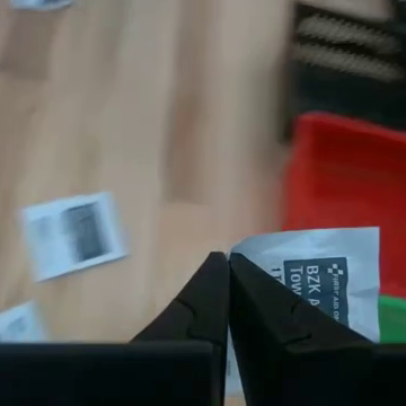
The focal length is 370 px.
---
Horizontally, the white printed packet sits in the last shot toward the left.
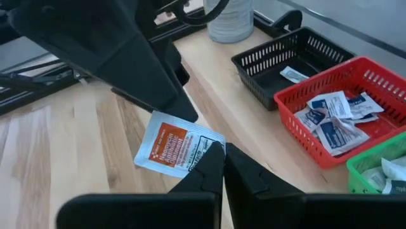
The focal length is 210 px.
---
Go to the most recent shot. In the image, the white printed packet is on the right.
